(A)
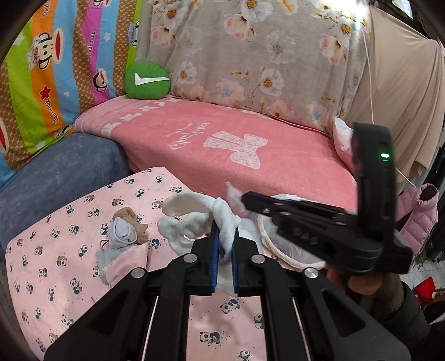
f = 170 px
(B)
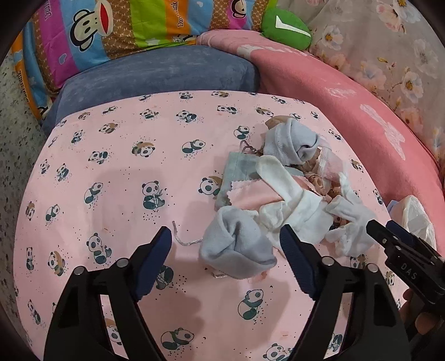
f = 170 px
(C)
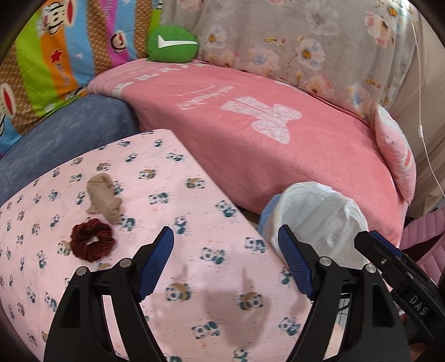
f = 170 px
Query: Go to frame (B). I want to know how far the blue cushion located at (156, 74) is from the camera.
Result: 37.8 cm
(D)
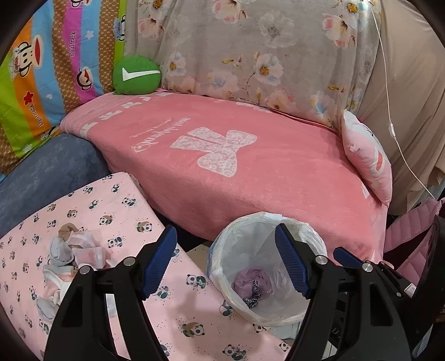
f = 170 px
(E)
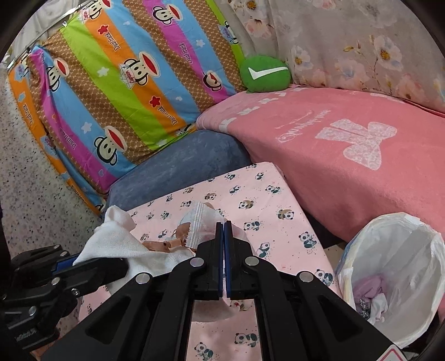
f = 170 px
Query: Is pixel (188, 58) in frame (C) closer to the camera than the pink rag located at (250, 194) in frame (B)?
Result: No
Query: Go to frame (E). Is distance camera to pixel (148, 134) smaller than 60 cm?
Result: No
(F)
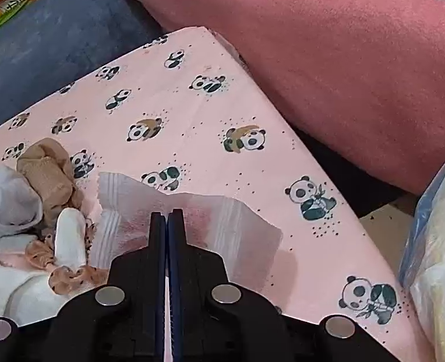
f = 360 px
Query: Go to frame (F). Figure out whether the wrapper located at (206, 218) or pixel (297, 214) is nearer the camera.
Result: The wrapper located at (206, 218)
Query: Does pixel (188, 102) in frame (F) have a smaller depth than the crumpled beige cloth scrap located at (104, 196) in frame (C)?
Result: No
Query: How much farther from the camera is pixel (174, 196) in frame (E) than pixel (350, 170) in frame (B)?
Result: 28.9 cm
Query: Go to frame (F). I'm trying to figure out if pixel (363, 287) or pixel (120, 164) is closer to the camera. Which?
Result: Pixel (363, 287)
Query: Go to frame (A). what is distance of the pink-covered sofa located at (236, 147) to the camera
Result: 62.6 cm
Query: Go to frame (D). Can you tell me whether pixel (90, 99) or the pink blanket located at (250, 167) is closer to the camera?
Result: The pink blanket located at (250, 167)
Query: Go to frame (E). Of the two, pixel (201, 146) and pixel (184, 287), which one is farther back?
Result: Pixel (201, 146)
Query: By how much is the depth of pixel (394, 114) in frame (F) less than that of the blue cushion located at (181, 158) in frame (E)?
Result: 46.0 cm
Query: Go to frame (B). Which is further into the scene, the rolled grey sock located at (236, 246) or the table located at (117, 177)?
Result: The table
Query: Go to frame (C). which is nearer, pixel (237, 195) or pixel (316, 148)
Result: Pixel (316, 148)
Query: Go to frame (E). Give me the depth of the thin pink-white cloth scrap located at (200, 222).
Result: 12.8 cm
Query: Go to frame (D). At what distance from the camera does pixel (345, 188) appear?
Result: 45.3 cm
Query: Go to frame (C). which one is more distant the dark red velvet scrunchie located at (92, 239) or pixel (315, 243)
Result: Pixel (315, 243)
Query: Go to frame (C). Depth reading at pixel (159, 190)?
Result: 29.8 cm
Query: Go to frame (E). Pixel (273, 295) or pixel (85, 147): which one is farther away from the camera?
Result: Pixel (85, 147)
